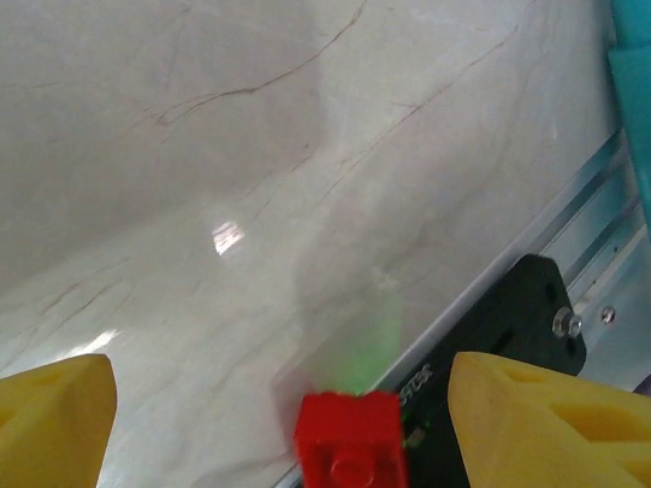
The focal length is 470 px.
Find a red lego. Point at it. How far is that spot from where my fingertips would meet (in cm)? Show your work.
Where the fingertips would meet: at (281, 379), depth: about 9.3 cm
Red lego: at (347, 440), depth: about 14.3 cm
Forward = object depth - fingertip depth = 14.3 - 9.3 = 5.0 cm
Right of the fingertips: about 2.1 cm
Down from the fingertips: about 3.8 cm
Total distance = sqrt(forward^2 + right^2 + down^2) = sqrt(5.0^2 + 2.1^2 + 3.8^2) = 6.6 cm
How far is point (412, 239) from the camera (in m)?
0.175
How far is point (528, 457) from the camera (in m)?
0.066
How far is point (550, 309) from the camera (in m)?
0.204
